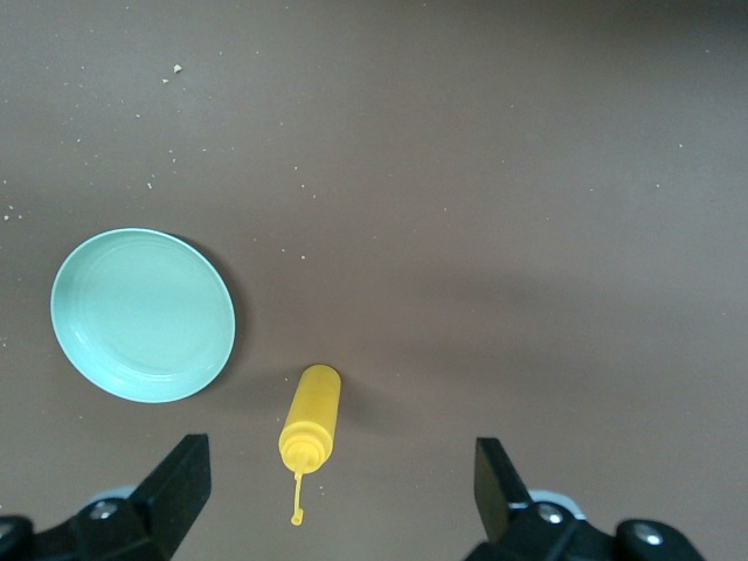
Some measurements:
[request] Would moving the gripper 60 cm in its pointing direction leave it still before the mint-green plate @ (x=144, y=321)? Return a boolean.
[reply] false
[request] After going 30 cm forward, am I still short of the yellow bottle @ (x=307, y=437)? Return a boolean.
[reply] false
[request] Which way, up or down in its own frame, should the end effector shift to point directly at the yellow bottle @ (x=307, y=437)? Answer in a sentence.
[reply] In gripper coordinates, the vertical direction toward the yellow bottle @ (x=307, y=437) is down.
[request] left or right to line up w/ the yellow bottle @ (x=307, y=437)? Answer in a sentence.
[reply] With respect to the fingers, the yellow bottle @ (x=307, y=437) is located on the left.
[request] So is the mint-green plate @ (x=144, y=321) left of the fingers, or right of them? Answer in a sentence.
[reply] To center on the mint-green plate @ (x=144, y=321), the arm must translate left.
